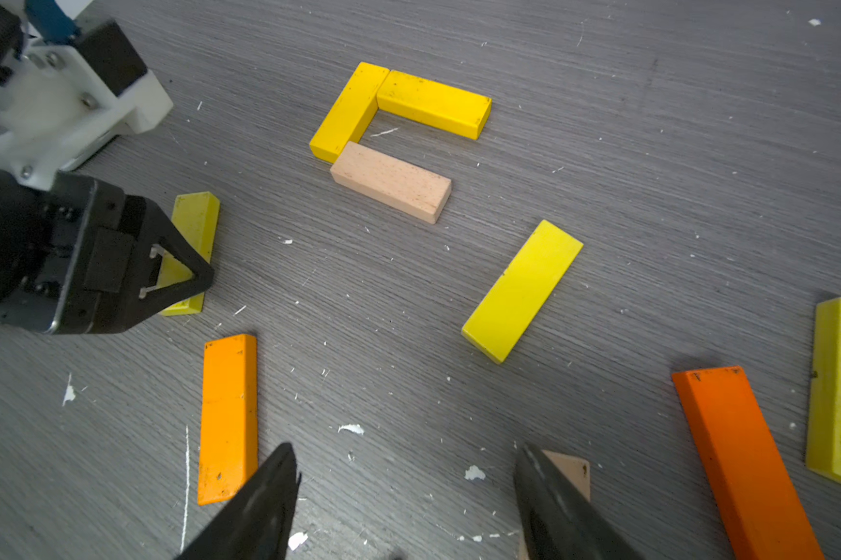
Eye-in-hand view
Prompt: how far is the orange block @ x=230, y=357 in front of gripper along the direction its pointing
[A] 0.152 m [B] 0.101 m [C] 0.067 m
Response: B

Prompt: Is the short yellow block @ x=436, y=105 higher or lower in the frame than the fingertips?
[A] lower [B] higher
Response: B

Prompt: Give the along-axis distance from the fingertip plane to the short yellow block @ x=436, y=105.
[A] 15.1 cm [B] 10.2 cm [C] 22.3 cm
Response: C

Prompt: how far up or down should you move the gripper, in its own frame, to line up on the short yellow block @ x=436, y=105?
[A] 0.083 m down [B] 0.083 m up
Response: B

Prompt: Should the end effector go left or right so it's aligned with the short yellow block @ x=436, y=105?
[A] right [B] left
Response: A

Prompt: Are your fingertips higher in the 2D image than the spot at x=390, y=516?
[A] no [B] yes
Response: B

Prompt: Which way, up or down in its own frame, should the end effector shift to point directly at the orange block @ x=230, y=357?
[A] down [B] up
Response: A

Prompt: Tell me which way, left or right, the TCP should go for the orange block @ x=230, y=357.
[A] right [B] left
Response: B

